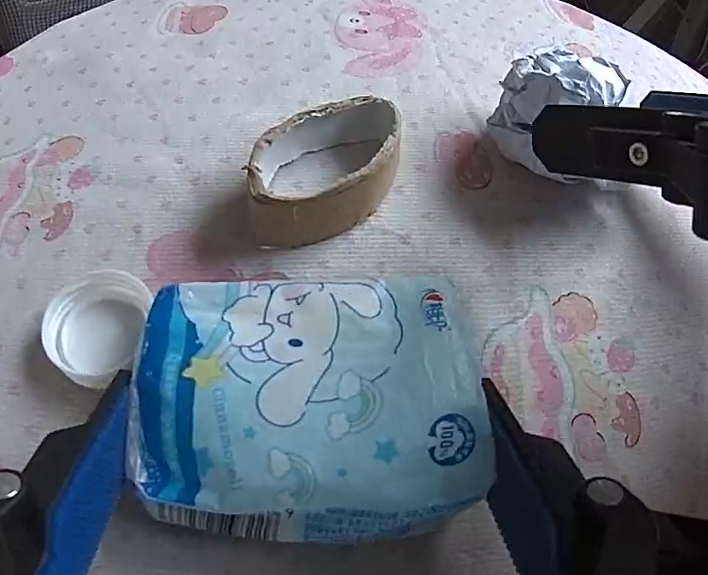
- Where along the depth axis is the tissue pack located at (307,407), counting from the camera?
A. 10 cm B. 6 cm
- A
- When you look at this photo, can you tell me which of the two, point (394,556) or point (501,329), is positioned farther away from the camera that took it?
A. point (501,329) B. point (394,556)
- A
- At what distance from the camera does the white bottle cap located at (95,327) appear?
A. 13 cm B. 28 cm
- A
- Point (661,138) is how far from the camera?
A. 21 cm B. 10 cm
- B
